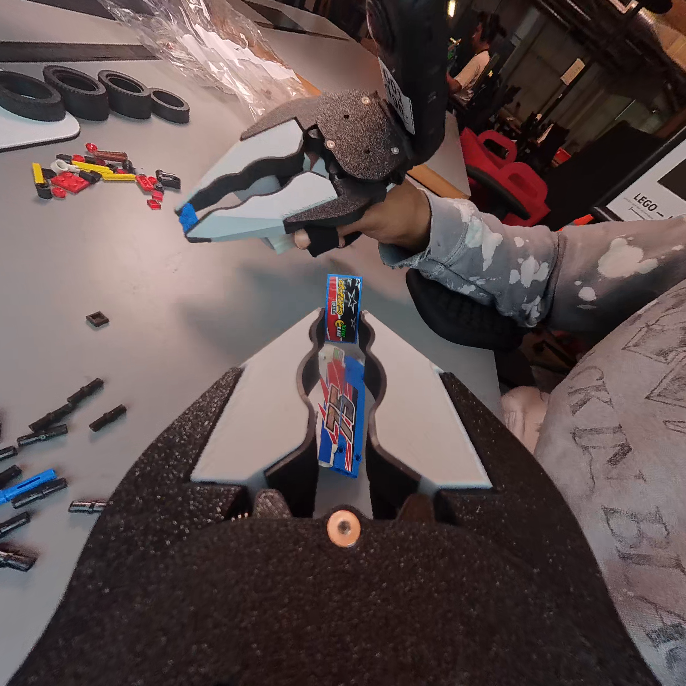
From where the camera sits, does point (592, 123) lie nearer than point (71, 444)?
no
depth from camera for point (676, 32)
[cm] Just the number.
377.3
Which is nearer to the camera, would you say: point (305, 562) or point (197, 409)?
point (305, 562)
